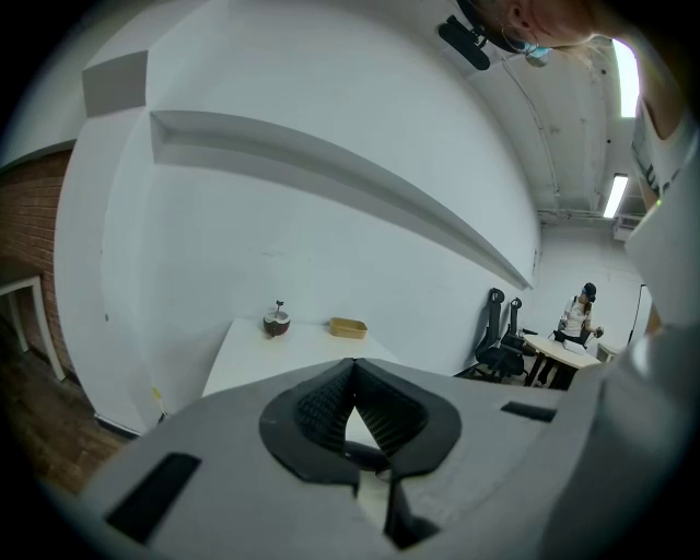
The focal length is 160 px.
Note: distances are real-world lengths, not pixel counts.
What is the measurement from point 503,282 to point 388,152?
2359mm

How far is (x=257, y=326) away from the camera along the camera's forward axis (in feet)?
1.97

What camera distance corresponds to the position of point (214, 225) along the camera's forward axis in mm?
529

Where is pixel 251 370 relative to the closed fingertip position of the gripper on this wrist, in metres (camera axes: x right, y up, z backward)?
(-0.277, -0.195, -0.258)

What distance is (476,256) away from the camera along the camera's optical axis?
133.2 cm

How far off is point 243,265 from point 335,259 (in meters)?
0.40

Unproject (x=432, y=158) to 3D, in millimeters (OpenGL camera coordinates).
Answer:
(444, 656, -733)

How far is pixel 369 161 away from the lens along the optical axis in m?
0.59

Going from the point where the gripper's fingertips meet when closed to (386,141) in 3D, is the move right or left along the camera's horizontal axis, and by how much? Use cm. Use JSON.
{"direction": "right", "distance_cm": 14.8}

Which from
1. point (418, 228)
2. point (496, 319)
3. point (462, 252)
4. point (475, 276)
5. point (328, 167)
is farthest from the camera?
point (496, 319)

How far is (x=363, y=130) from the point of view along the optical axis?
550 mm

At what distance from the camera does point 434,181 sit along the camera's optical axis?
759 mm

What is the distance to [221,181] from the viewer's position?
1.653ft

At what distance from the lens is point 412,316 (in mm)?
1067

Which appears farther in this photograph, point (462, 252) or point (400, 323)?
point (462, 252)

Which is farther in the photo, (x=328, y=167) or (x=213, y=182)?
(x=328, y=167)

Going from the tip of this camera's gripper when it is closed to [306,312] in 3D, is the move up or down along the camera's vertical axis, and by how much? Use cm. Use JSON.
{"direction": "down", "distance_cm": 10.8}

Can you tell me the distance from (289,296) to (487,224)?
60.05 inches

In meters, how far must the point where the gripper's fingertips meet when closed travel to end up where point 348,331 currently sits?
0.63

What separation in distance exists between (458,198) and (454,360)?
64.64 inches

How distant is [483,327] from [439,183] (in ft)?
6.31

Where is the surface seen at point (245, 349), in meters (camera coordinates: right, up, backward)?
(-0.333, -0.226, -0.444)

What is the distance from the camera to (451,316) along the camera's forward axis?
129.0 cm

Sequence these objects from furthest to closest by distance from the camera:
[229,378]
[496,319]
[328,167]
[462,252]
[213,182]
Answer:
[496,319] > [462,252] > [328,167] > [213,182] > [229,378]

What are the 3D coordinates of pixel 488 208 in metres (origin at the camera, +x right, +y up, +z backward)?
(1.136, 0.577, -1.079)

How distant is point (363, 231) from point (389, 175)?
288 millimetres

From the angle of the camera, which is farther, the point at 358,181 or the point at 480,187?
the point at 480,187
